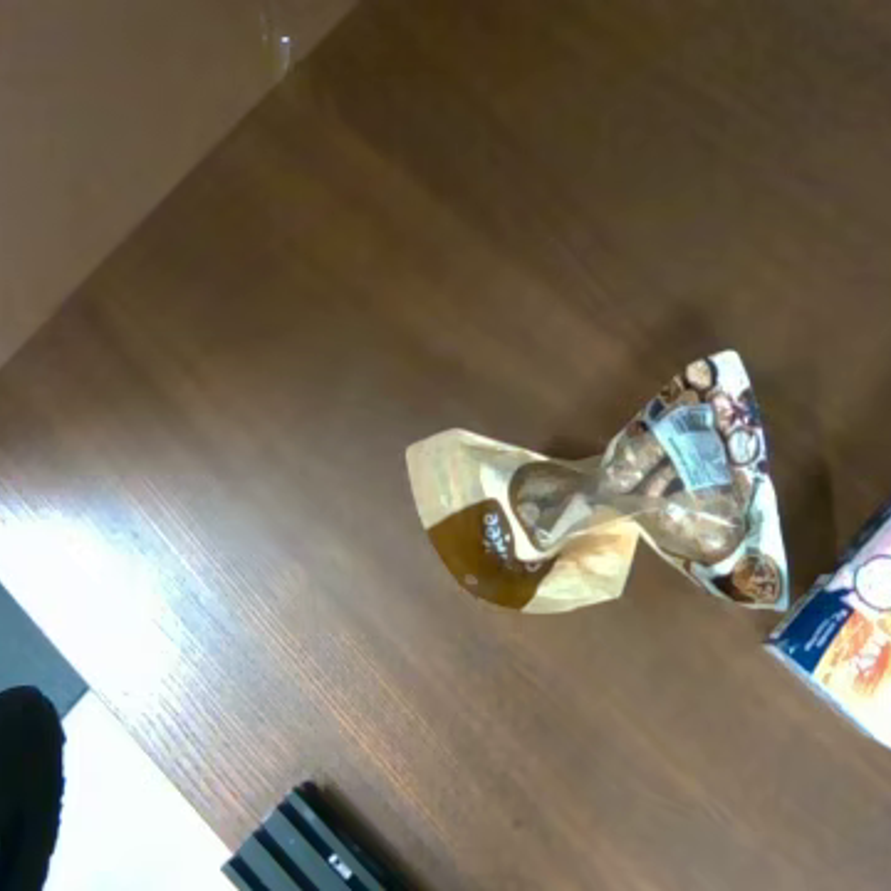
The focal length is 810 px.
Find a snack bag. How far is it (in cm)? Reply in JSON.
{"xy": [540, 520], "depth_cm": 43.8}
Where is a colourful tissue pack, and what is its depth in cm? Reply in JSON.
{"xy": [879, 634], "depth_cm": 39.2}
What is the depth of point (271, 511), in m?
0.509
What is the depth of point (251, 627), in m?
0.495
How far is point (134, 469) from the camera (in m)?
0.528
